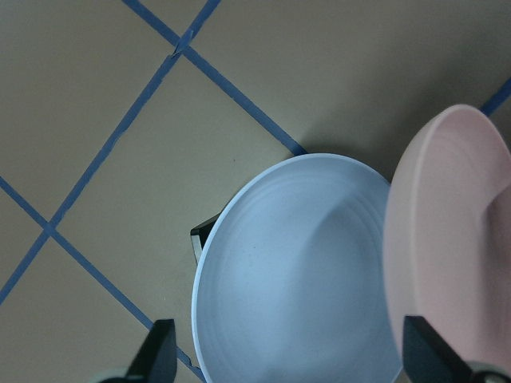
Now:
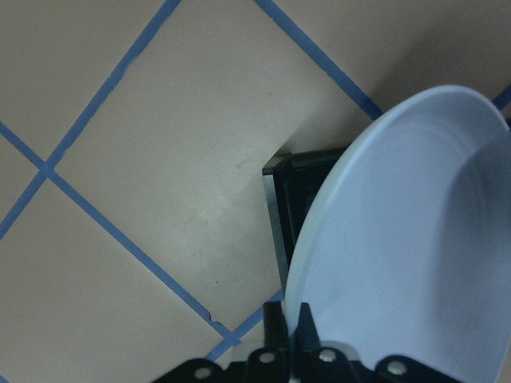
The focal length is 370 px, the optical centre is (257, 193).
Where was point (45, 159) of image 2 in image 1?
[48, 220]
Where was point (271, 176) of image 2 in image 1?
moved
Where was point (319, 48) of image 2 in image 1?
[273, 120]
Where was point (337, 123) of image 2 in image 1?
hidden
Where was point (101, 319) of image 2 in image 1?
[94, 364]
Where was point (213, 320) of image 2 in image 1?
[193, 365]
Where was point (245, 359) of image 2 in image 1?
on the gripper
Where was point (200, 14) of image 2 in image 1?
[173, 97]
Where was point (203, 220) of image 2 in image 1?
[181, 272]
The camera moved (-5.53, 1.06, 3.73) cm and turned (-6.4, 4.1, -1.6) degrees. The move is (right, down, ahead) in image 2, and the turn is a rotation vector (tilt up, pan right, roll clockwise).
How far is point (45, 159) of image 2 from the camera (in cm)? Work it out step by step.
Same point in image 1: (48, 220)
Lens distortion: small
With the camera's turn undone = (48, 220) rotated by (6.4, -4.1, 1.6) degrees = (12, 172)
Parallax in x = 12 − 45 = -33 px
Pixels from centre = 12 − 257 = -245 px
Depth = (focal length × move right − pixels from centre × move ahead) ÷ parallax = (370 × (-5.53) − (-245) × 3.73) ÷ (-33) = (-2046.1 − (-913.85)) ÷ (-33) = -1132.25 ÷ (-33) = 34.3 cm
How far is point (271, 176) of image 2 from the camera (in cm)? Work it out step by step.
Same point in image 1: it moved, so can't triangulate
Depth by eye ≈ 23.7 cm
